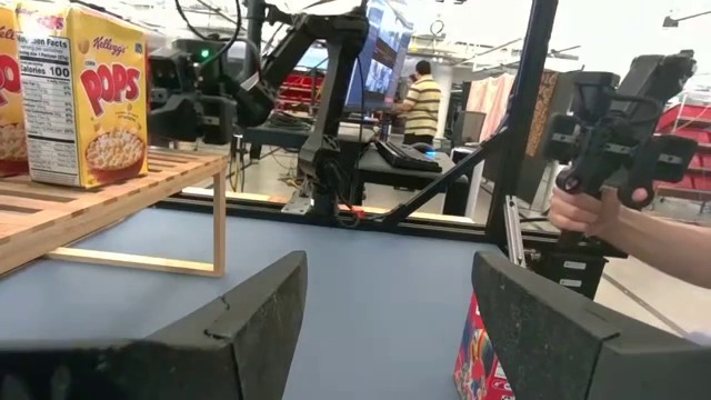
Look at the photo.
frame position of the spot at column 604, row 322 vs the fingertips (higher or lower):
Lower
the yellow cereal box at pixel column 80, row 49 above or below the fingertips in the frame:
Above
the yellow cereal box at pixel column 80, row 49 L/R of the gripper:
Left
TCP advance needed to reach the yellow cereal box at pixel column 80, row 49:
15.7 cm
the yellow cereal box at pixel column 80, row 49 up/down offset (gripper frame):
Up 7.1 cm
